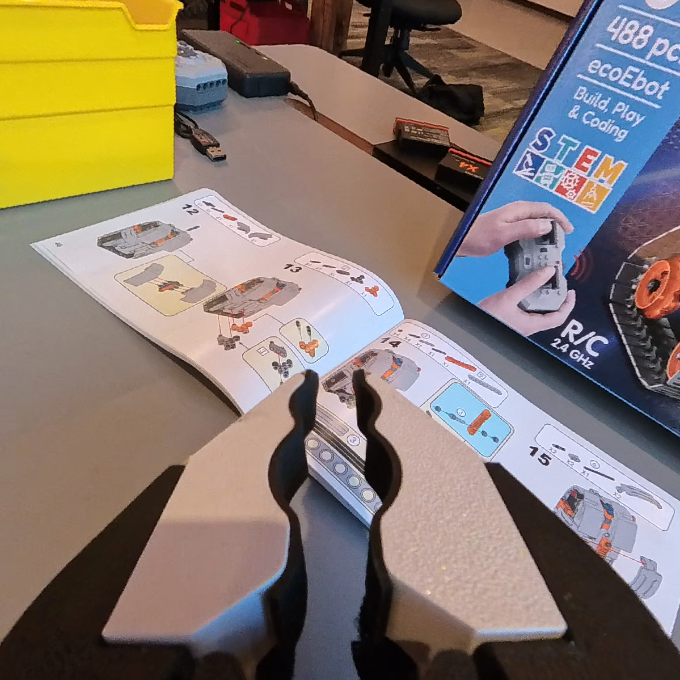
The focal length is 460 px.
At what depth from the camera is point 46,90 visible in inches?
10.80

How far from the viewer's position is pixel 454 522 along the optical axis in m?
0.077

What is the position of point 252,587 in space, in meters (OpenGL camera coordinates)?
(-0.013, -0.038, -0.064)

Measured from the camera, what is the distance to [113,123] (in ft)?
1.011

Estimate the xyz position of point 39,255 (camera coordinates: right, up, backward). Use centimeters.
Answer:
(-17.0, 4.4, -27.2)

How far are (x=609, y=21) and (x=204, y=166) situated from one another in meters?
0.275

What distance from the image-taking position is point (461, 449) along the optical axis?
0.316 ft

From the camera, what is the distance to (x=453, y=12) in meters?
2.729

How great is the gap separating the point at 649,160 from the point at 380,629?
0.772 feet

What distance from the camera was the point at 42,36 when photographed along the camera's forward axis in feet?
0.851

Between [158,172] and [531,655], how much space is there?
0.367 m

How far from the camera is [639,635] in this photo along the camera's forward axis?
57 millimetres

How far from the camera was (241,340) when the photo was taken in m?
0.228

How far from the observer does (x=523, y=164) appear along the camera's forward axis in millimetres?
255

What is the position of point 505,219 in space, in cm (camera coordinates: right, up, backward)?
(9.0, 6.1, -26.0)
